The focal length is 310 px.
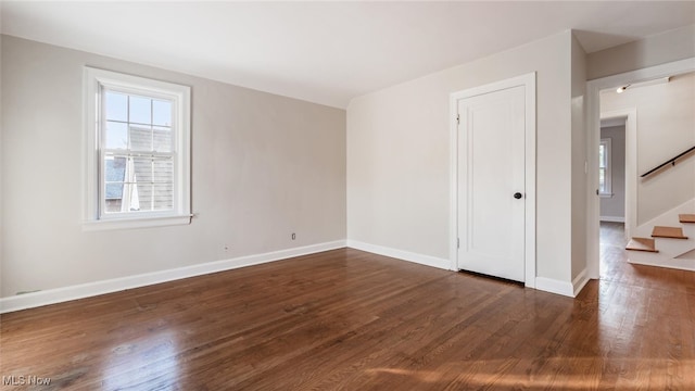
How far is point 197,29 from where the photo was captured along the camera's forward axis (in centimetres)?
279

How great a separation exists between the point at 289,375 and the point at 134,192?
9.32ft

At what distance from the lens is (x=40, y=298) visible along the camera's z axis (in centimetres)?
284

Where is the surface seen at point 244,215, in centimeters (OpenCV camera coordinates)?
(-140, 27, 421)

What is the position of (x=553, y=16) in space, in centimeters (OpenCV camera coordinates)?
(176, -153, 264)

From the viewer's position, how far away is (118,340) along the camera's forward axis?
218 centimetres

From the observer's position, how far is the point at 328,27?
9.12ft

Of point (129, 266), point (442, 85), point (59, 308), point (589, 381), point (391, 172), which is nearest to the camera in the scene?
point (589, 381)

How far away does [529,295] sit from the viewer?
9.75 feet

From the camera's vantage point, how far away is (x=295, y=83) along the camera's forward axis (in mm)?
4250

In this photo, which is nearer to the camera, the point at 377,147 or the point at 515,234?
the point at 515,234

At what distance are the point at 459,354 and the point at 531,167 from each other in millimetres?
2129

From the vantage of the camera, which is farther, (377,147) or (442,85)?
(377,147)

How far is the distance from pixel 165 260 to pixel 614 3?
16.1 feet

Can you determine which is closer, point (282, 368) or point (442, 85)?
point (282, 368)

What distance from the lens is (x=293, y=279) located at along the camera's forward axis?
140 inches

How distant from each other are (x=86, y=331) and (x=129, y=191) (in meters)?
1.59

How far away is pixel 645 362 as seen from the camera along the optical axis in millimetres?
1857

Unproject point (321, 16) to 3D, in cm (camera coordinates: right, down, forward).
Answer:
(-22, -151, 260)

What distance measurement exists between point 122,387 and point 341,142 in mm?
4306

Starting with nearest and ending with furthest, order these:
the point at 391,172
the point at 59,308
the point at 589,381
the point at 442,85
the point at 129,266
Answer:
1. the point at 589,381
2. the point at 59,308
3. the point at 129,266
4. the point at 442,85
5. the point at 391,172

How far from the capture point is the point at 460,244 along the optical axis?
3814 millimetres

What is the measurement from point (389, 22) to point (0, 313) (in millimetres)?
4205
